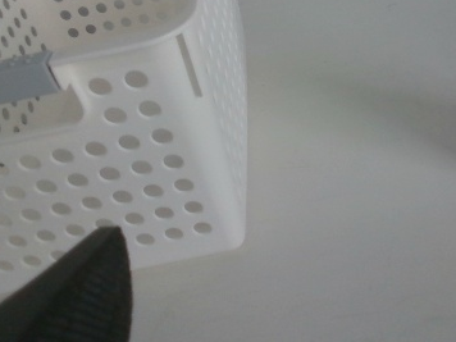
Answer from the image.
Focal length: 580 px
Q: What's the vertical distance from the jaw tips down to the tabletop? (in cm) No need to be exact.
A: 14 cm.
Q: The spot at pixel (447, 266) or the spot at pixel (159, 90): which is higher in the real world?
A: The spot at pixel (159, 90).
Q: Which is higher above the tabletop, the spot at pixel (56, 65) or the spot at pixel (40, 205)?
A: The spot at pixel (56, 65).
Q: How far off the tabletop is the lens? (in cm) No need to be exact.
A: 24 cm.
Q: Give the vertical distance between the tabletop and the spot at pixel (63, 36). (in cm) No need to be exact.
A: 4 cm.
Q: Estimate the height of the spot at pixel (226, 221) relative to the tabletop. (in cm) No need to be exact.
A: 2 cm.
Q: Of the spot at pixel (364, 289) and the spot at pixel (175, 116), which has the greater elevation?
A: The spot at pixel (175, 116).
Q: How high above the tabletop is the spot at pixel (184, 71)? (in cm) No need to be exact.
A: 12 cm.
